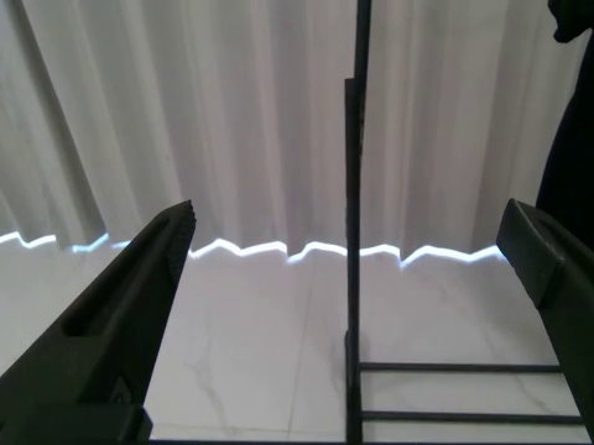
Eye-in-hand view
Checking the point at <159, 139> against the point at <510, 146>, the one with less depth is the point at <510, 146>.
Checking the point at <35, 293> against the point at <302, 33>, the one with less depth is the point at <302, 33>.
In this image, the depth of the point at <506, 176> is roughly 4.2 feet.
